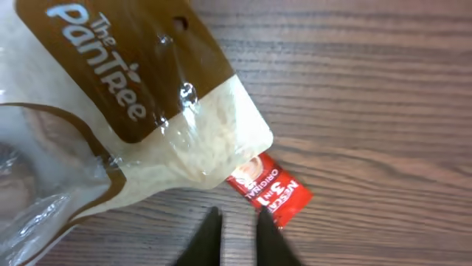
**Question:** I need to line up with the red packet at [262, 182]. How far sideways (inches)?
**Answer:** right 0.6 inches

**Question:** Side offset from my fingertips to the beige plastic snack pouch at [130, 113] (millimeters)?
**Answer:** left 51 millimeters

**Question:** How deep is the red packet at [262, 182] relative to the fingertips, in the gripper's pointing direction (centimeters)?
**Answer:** 4.6 centimeters

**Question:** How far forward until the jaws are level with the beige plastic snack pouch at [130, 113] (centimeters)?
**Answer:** 3.7 centimeters

